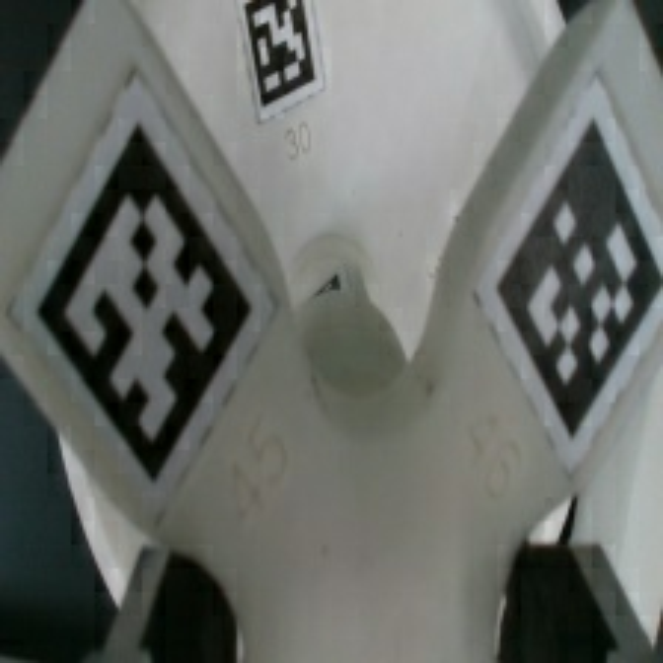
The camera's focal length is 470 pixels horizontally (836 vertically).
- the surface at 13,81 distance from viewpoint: 0.167 m
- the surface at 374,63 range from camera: 0.168 m
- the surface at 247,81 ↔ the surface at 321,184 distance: 0.033 m
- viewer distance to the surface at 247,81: 0.167 m
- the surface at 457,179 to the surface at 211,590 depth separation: 0.104 m
